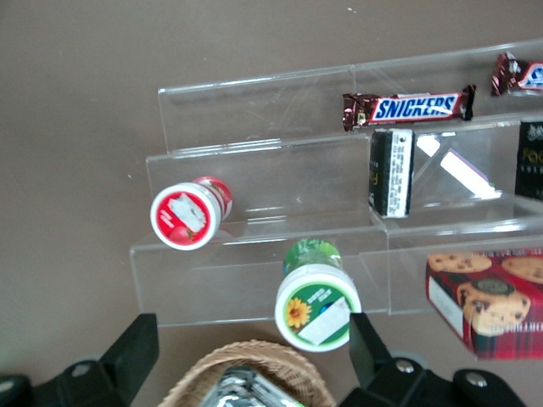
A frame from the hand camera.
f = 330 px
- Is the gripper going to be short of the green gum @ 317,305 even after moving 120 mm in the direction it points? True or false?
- false
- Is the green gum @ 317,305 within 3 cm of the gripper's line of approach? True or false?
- false
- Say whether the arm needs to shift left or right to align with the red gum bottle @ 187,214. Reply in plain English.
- Horizontally, the red gum bottle @ 187,214 is offset from the gripper to the left.
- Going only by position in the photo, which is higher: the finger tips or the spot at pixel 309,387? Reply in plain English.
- The finger tips are higher in the photo.
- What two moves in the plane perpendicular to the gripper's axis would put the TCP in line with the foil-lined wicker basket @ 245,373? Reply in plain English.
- The sideways and vertical offset from the gripper's axis to the foil-lined wicker basket @ 245,373 is 2.8 cm to the left and 18.8 cm down.
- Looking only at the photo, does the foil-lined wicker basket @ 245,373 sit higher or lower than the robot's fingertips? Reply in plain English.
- In the photo, the foil-lined wicker basket @ 245,373 appears lower than the robot's fingertips.
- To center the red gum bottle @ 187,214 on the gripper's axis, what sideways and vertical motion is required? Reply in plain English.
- Aligning the claw with the red gum bottle @ 187,214 in gripper coordinates takes 6.2 cm to the left and 3.1 cm up.
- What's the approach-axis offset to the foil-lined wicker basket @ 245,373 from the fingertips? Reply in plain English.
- Counting only the direction the gripper points, the foil-lined wicker basket @ 245,373 is ahead of the jaw tips by 22.6 cm.
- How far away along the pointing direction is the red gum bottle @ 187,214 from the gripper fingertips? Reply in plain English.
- Measured along the approach axis, the fingertips are short of the red gum bottle @ 187,214 by 11.6 cm.
